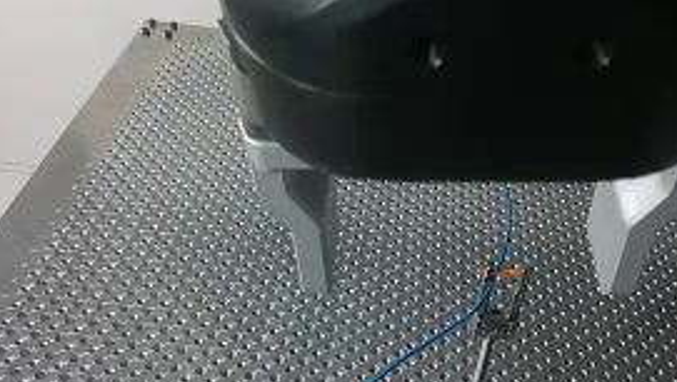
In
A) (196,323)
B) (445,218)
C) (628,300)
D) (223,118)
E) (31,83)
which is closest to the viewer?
(196,323)

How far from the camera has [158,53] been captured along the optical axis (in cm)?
105.7

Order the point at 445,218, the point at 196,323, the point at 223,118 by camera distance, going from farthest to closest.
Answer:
the point at 223,118 > the point at 445,218 > the point at 196,323

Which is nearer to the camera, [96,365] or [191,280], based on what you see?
[96,365]

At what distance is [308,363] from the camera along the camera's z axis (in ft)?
2.084

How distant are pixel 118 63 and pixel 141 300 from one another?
44.5 cm

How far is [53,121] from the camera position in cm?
183.4

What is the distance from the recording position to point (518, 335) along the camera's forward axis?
0.668m

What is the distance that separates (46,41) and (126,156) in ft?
3.180

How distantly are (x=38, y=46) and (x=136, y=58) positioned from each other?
0.783m

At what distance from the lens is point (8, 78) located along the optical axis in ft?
5.837

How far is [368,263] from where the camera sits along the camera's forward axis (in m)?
0.739

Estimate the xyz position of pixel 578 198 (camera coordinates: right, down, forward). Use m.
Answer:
(0.272, 0.008, 0.842)

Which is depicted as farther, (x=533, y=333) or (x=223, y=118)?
(x=223, y=118)

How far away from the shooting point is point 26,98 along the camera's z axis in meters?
1.804

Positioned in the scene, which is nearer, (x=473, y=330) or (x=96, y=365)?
(x=96, y=365)

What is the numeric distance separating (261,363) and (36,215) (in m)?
0.292

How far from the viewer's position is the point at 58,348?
2.098 ft

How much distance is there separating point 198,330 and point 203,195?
191 mm

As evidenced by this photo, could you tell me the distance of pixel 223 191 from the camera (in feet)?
2.697

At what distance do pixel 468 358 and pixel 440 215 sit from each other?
7.88 inches

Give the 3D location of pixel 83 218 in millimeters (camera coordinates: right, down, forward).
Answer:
(-248, 28, 773)

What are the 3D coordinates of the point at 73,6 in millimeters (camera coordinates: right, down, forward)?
(-537, -375, 1646)
